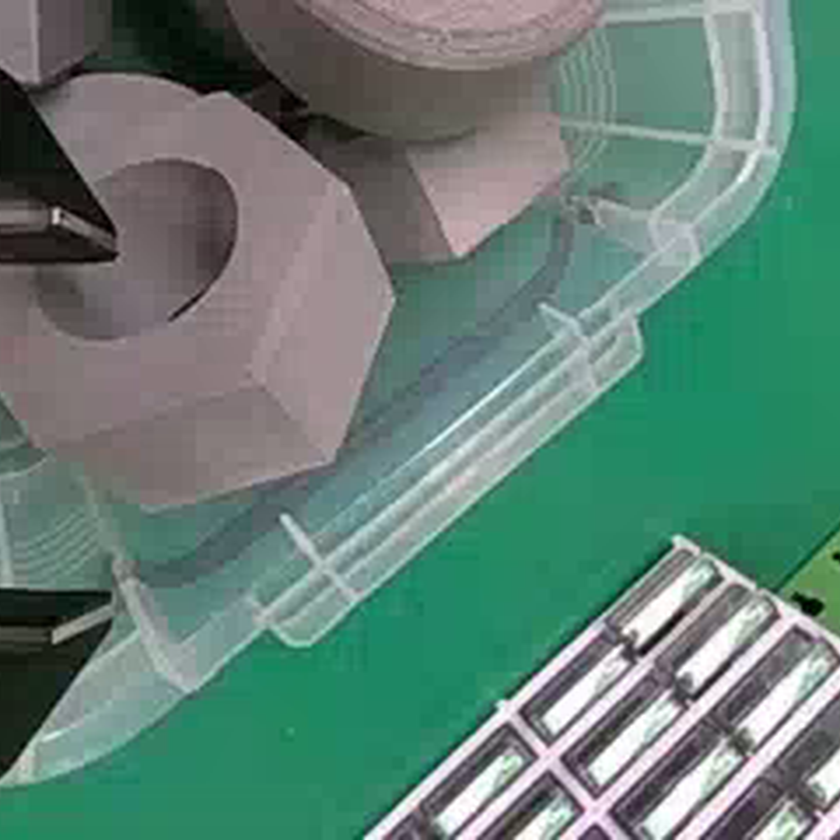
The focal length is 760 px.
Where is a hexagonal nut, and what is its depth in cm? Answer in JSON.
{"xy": [194, 407], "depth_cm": 15.2}
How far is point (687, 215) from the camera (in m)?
0.215
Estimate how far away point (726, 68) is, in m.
0.207
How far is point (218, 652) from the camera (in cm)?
18.4
